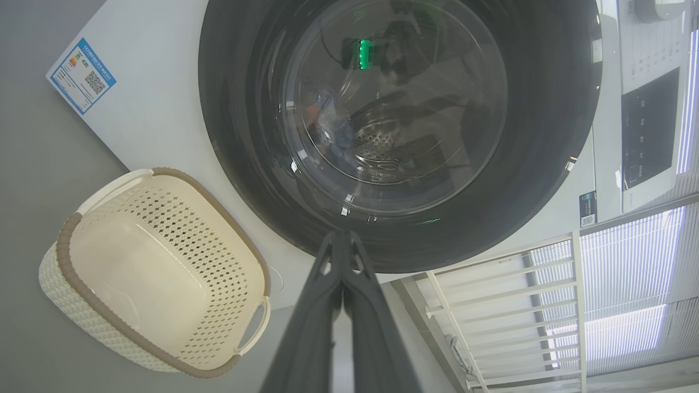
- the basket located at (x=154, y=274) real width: 29 cm
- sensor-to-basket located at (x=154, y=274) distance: 46 cm
